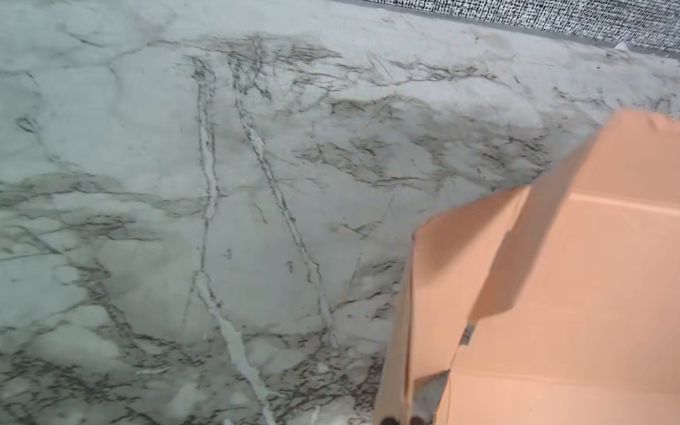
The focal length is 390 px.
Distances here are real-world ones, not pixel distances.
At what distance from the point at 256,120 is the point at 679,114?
0.410 meters

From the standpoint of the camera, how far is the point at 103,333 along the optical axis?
19.9 cm

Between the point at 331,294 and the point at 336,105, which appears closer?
the point at 331,294

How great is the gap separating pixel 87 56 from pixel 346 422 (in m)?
0.261

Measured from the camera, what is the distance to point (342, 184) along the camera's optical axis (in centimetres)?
25.8

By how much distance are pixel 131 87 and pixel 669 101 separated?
479mm

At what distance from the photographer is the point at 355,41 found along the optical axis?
32.0cm

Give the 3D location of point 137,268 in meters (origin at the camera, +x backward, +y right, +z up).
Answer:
(-0.215, -0.101, -0.027)

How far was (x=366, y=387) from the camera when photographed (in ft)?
0.660

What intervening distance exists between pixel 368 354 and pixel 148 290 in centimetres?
11.7

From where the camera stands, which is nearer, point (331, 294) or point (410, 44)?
point (331, 294)

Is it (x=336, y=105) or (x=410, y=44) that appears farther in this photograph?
(x=410, y=44)

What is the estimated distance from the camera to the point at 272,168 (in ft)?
0.837

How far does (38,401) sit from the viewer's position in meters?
0.184

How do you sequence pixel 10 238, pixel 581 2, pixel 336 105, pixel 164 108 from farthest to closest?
pixel 581 2, pixel 336 105, pixel 164 108, pixel 10 238

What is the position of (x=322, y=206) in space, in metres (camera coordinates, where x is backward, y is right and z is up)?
(-0.248, -0.008, 0.003)

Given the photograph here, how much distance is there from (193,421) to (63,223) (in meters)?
0.117

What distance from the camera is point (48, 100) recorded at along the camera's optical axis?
9.95 inches

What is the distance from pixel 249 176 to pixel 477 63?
0.731ft

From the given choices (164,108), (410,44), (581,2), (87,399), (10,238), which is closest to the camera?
(87,399)

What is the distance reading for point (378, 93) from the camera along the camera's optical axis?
29.9 centimetres

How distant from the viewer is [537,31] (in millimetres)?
372

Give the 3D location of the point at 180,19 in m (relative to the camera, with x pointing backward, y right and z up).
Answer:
(-0.300, -0.111, 0.130)
